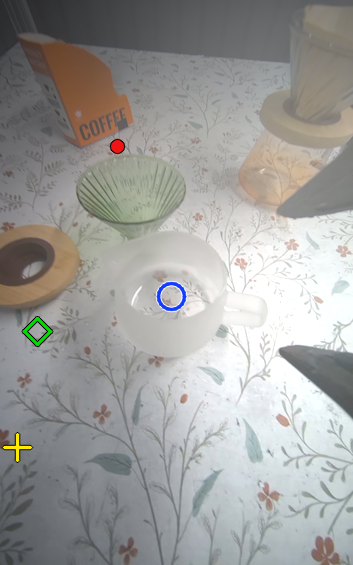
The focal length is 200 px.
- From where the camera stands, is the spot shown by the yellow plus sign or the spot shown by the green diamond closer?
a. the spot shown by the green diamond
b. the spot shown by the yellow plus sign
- b
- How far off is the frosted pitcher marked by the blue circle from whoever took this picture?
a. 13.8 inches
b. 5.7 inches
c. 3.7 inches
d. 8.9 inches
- d
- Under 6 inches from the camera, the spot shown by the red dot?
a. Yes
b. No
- b
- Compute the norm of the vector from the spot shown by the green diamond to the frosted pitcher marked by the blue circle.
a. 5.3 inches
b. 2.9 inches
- a
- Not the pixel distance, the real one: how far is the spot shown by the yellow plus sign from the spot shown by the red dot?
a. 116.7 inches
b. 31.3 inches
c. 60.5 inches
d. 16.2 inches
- d
